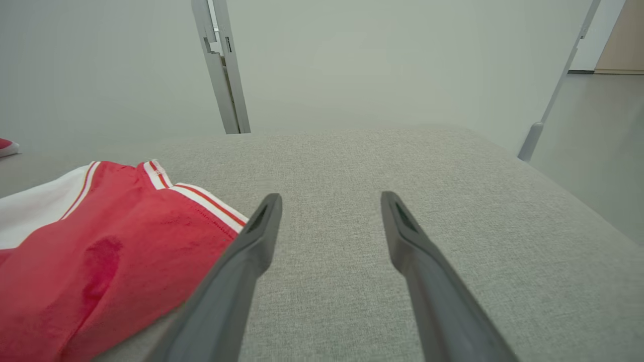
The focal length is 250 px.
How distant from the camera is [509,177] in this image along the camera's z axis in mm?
326

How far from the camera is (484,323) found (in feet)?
0.186

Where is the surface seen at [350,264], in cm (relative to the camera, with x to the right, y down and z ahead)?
(2.5, 7.2, 21.3)

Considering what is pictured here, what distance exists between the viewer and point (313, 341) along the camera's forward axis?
0.169m

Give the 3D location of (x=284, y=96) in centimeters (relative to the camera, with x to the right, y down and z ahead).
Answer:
(-10.6, -24.0, 71.1)

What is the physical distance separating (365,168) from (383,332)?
0.201m

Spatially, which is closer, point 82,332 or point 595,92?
point 82,332

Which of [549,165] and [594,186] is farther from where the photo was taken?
[549,165]

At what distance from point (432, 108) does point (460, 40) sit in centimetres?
19.1

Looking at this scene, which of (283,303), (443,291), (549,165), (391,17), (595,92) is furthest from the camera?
(595,92)

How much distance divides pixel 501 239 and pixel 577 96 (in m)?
3.795

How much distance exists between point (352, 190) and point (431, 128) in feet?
0.899

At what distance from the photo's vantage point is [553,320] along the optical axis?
0.586 ft

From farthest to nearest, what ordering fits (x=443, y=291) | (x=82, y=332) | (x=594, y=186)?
(x=594, y=186)
(x=82, y=332)
(x=443, y=291)

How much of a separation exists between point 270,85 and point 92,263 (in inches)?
24.94

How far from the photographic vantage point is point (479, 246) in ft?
0.752

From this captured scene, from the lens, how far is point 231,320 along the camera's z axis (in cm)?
6.2

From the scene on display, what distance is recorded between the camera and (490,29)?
0.654 m

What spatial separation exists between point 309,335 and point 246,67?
0.667m

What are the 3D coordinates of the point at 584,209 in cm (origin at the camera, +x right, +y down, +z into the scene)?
(30.9, 3.5, 28.0)

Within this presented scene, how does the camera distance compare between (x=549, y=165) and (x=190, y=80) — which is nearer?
(x=190, y=80)

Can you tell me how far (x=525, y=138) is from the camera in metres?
0.863

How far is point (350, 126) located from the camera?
2.569 ft
